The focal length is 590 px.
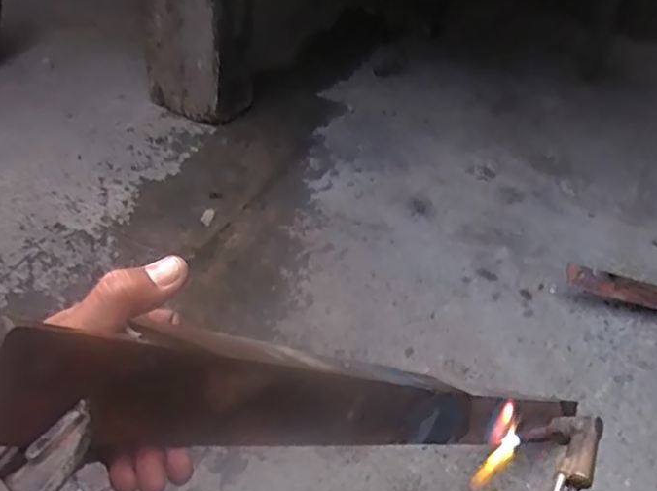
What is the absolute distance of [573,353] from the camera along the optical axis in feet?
3.025

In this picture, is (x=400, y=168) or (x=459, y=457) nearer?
(x=459, y=457)

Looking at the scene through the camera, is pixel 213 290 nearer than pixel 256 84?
Yes

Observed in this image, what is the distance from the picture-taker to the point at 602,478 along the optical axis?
29.82 inches

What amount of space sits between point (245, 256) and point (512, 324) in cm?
45.9

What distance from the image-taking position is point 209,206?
1.123 m

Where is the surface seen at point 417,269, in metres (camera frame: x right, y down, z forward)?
(0.153, 0.042, 1.028)

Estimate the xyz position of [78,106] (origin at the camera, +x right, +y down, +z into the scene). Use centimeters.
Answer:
(-55.2, -30.7, 128.6)

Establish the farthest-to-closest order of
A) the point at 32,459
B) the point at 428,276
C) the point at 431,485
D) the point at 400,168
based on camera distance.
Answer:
the point at 400,168 → the point at 428,276 → the point at 431,485 → the point at 32,459

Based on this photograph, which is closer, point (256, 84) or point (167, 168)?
point (167, 168)

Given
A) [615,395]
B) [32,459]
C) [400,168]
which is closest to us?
[32,459]

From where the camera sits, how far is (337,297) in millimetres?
969

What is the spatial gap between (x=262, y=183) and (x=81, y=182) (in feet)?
1.162

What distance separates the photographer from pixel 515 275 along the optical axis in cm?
105.0

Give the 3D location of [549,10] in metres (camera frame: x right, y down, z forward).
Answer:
(0.633, -0.675, 1.729)

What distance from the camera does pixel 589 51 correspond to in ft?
5.860

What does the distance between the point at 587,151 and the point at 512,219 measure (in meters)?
0.365

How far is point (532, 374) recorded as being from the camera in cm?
88.2

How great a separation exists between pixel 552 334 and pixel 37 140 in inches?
40.65

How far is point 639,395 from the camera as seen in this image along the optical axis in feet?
2.848

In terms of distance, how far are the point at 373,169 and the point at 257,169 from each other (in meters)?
0.250

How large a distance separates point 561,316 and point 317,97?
0.851m

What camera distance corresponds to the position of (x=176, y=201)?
44.42 inches
